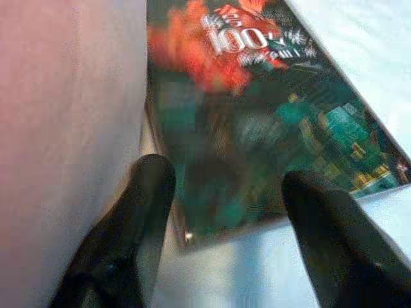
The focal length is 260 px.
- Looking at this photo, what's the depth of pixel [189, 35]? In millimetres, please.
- 170 millimetres
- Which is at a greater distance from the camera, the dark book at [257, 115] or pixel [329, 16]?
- Pixel [329, 16]
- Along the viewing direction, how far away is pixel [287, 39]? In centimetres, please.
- 19.1 centimetres
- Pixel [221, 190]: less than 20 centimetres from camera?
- Yes
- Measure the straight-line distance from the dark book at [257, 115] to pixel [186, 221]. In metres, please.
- 0.071 metres
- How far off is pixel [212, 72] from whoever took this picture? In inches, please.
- 6.2 inches
